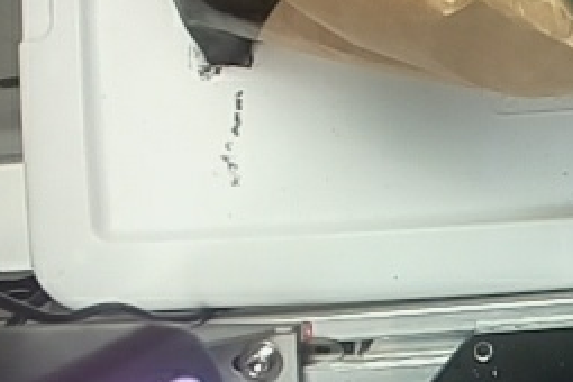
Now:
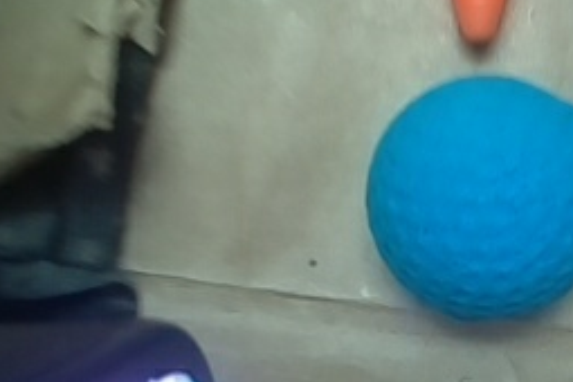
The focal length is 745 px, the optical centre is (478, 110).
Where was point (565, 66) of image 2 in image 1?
out of view
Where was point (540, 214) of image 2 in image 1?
out of view
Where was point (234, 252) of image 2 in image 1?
[500, 11]
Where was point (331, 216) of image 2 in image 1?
out of view
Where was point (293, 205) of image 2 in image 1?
out of view
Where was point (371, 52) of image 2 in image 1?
out of view
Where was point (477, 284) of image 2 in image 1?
out of view
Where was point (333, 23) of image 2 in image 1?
out of view
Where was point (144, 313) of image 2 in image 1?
[464, 47]
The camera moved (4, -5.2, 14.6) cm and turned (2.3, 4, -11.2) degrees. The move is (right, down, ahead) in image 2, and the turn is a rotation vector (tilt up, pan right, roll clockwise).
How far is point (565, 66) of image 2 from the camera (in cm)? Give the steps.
Match in image 1: out of view, so can't triangulate
Estimated depth ≈ 14.7 cm
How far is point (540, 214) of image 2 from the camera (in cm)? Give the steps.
Match in image 1: out of view, so can't triangulate
Estimated depth ≈ 11.2 cm
